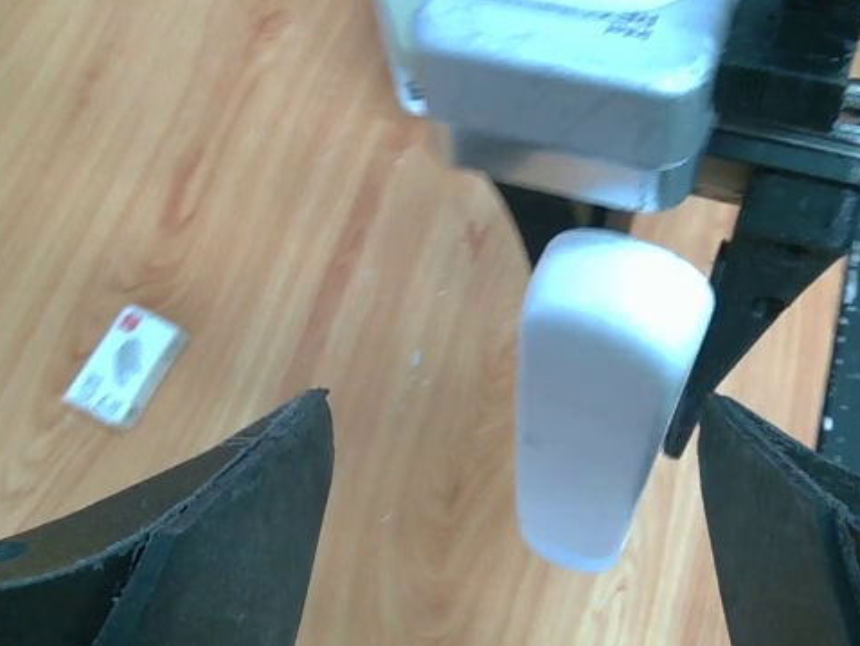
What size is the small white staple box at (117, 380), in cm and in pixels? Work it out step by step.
Physical size ~ 5.5 cm
Endpoints: (95, 417), (157, 316)
Size in the image = sqrt((157 - 95)**2 + (417 - 316)**2) = 119 px
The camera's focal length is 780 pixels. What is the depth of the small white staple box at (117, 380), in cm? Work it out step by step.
Depth = focal length * physical size / size in the image = 780 * 5.5 / 119 = 36.1 cm
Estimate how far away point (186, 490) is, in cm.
9.4
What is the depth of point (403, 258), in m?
0.421
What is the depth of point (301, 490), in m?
0.125
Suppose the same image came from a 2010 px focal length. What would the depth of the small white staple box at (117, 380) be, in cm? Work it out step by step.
Depth = focal length * physical size / size in the image = 2010 * 5.5 / 119 = 92.9 cm
